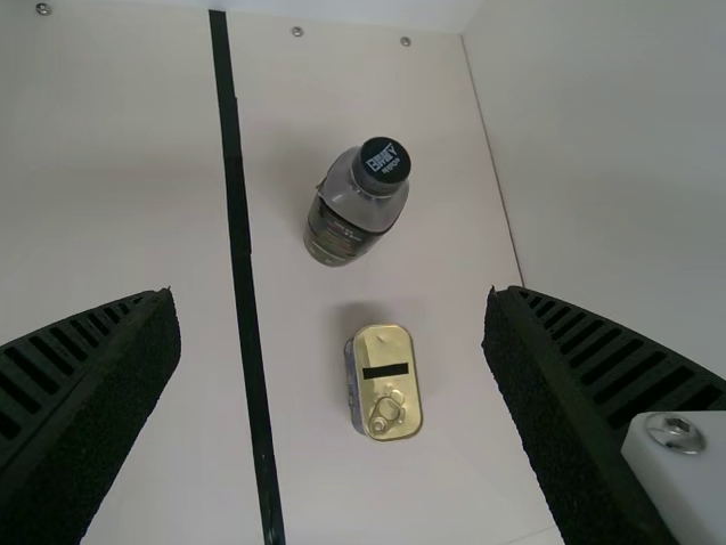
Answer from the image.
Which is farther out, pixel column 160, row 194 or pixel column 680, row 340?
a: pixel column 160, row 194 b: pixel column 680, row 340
a: pixel column 160, row 194
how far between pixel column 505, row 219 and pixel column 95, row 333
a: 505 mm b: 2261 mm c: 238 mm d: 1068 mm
a: 505 mm
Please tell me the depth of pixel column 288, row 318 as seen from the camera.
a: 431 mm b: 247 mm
a: 431 mm
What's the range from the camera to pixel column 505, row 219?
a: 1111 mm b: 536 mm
b: 536 mm
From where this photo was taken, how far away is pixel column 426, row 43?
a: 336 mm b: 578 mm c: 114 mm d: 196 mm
b: 578 mm
